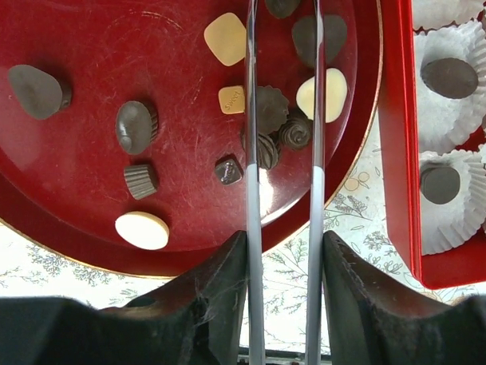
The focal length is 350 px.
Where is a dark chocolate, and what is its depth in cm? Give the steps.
Pixel: (448, 75)
Edge pixels: (426, 65), (475, 89)
Size in pixels = √((475 - 426)² + (89 - 65)²) = 55 px
Physical size ≈ 3.7 cm
Distance from the camera = focal length × physical size / size in pixels = 350 × 3.7 / 55 = 23.5 cm
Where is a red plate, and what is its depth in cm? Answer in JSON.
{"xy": [40, 168], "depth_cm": 25.4}
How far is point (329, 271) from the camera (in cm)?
11.8
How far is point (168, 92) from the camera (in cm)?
23.7
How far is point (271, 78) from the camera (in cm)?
23.1
